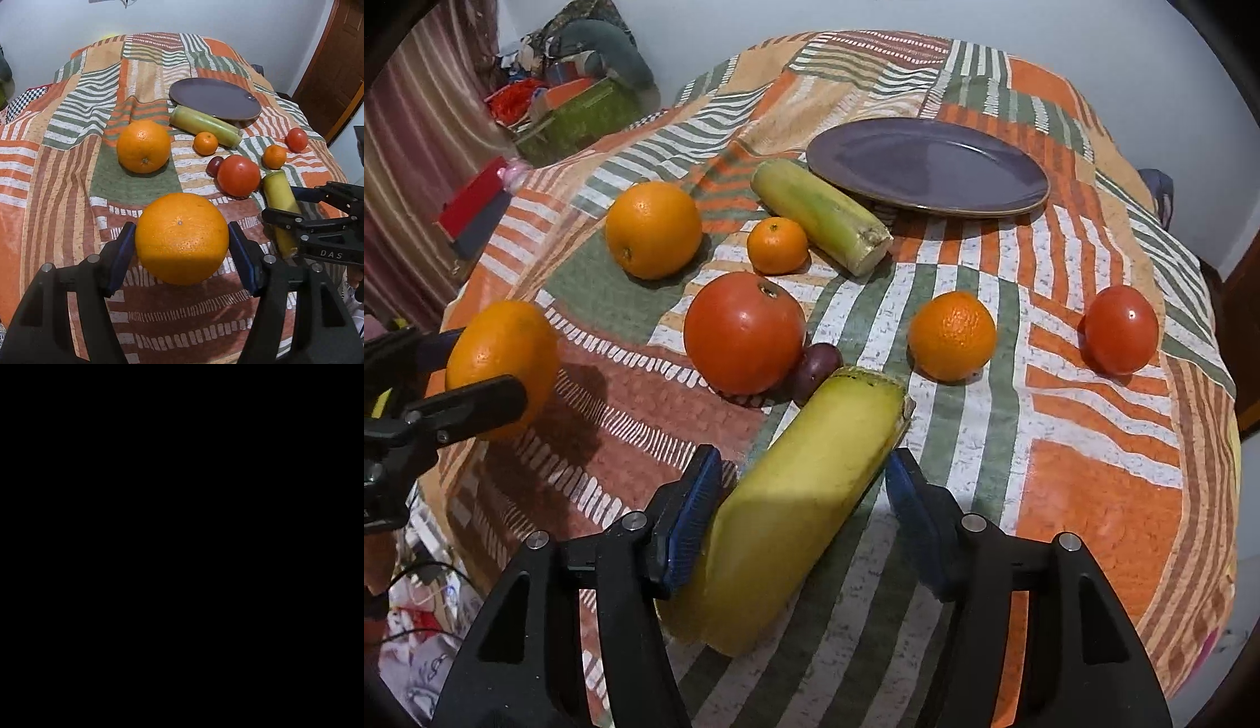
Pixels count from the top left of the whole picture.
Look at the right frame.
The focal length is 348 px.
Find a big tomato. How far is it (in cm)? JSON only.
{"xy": [743, 335], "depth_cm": 12.1}
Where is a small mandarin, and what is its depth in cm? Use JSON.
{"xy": [776, 244], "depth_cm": 17.5}
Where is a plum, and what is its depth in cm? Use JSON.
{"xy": [816, 367], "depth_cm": 13.6}
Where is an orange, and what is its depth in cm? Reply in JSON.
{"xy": [654, 229], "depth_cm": 17.7}
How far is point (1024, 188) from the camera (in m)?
0.185
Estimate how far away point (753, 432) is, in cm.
13.7
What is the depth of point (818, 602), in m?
0.094
